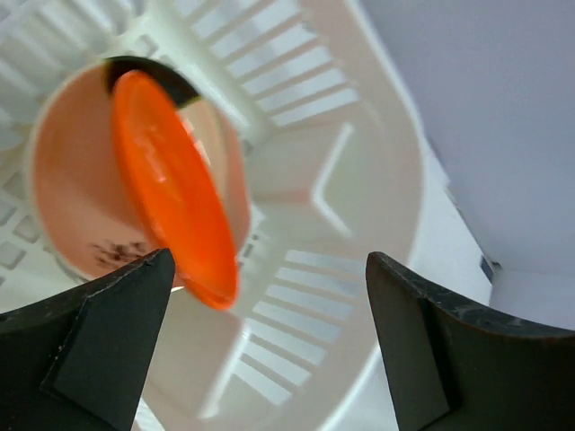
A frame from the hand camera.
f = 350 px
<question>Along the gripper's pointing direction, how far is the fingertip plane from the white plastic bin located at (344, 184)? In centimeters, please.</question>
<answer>17 cm</answer>
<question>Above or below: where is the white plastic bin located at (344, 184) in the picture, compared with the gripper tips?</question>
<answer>above</answer>
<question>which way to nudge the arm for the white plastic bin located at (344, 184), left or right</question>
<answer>right</answer>
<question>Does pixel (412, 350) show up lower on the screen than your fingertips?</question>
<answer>yes</answer>
